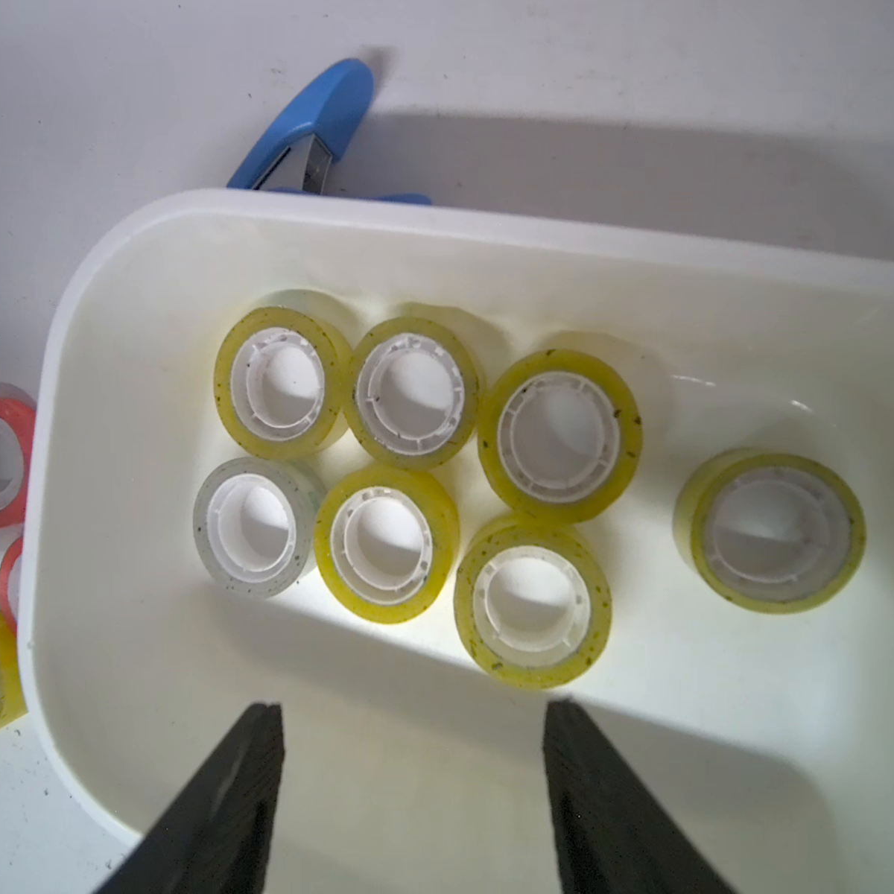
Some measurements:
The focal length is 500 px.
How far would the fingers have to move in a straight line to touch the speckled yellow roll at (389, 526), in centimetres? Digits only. 8.9
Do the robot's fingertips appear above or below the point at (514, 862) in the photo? above
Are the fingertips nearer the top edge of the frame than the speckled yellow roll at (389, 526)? no
